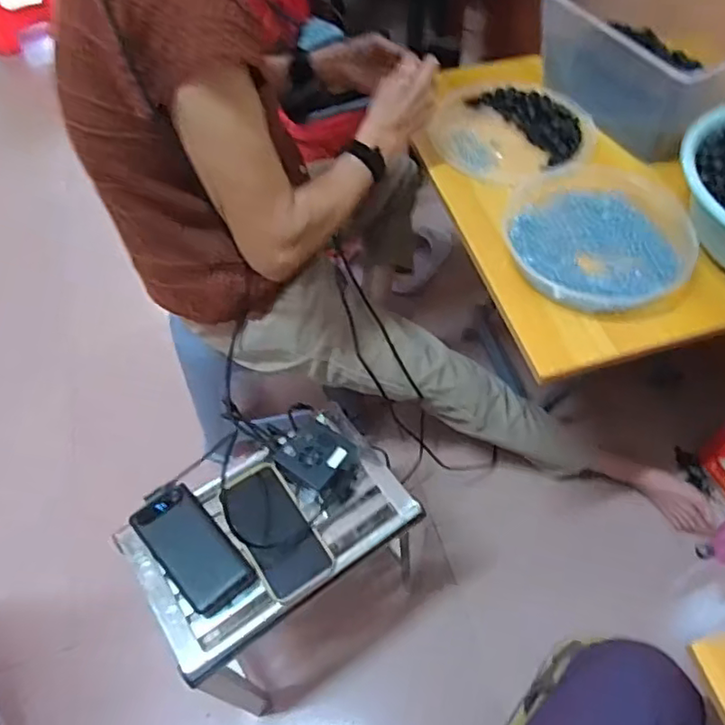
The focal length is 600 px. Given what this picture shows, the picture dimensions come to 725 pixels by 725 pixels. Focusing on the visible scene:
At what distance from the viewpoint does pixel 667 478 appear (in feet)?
3.069

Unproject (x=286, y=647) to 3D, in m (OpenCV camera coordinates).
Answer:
(-0.106, 0.426, 0.896)

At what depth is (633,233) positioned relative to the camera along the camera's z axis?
686 millimetres

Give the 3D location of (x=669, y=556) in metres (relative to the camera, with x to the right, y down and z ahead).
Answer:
(0.518, 0.326, 0.926)

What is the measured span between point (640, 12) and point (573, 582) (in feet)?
2.988

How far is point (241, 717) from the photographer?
0.856m

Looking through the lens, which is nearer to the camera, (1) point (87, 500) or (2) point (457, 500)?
(2) point (457, 500)

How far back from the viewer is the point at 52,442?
1339 mm

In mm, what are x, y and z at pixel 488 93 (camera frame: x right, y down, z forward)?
(186, -383, 846)

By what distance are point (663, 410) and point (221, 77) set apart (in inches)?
37.91

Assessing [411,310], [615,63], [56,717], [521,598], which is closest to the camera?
[615,63]

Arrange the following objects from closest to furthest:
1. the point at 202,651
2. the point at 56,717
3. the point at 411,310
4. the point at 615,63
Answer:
the point at 202,651
the point at 615,63
the point at 56,717
the point at 411,310

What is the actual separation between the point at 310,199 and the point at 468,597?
2.162 feet

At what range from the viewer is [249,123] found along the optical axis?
58.2 centimetres

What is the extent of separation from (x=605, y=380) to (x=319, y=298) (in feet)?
2.222

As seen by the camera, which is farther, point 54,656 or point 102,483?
point 102,483

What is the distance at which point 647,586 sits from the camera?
36.51 inches

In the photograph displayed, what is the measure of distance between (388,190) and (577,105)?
0.375 m

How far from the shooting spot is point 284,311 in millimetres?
789

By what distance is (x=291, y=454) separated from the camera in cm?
72.2

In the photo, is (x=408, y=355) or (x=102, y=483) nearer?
(x=408, y=355)

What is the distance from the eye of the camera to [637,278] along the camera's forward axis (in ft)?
2.099

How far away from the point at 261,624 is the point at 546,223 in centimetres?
56.7
